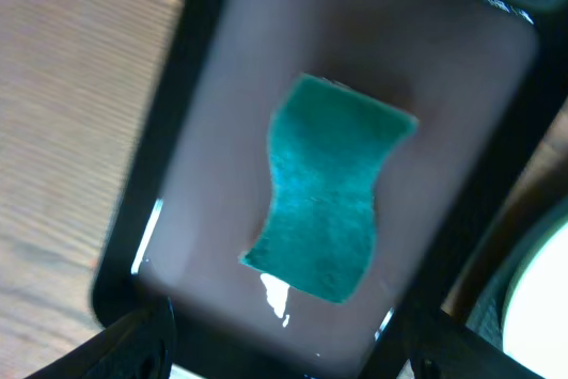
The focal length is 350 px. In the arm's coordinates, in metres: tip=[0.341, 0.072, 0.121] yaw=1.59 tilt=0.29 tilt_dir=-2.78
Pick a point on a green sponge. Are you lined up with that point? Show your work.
Green sponge: pixel (326, 203)
Going straight down, the gripper lands at: (306, 218)
Gap right in the picture ≈ 0.011 m
Gap up in the picture ≈ 0.010 m
Picture right, in the arm's axes = (cos(yaw), sin(yaw)) = (cos(1.59), sin(1.59)) = (-0.019, 1.000)
Picture up, in the arm's axes = (-sin(yaw), cos(yaw)) = (-1.000, -0.019)
Move = gap right × picture right + gap up × picture up = 0.011 × (-0.019, 1.000) + 0.010 × (-1.000, -0.019) = (-0.010, 0.011) m
Goal = tip + move = (0.341, 0.072) + (-0.010, 0.011) = (0.331, 0.083) m
Distance to move = √((-0.010)² + 0.011²) = 0.015 m
Lined up (within 0.02 m)? 0.015 < 0.02, so yes
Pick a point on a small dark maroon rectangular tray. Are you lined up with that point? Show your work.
Small dark maroon rectangular tray: pixel (213, 160)
Going straight down, the gripper lands at: (306, 218)
Gap right in the picture ≈ -0.062 m
Gap up in the picture ≈ 0.030 m
Picture right, in the arm's axes = (cos(yaw), sin(yaw)) = (cos(1.59), sin(1.59)) = (-0.019, 1.000)
Picture up, in the arm's axes = (-sin(yaw), cos(yaw)) = (-1.000, -0.019)
Move = gap right × picture right + gap up × picture up = -0.062 × (-0.019, 1.000) + 0.030 × (-1.000, -0.019) = (-0.029, -0.063) m
Goal = tip + move = (0.341, 0.072) + (-0.029, -0.063) = (0.312, 0.009) m
Distance to move = √((-0.029)² + (-0.063)²) = 0.069 m
Lined up (within 0.02 m)? 0.069 ≥ 0.02, so no
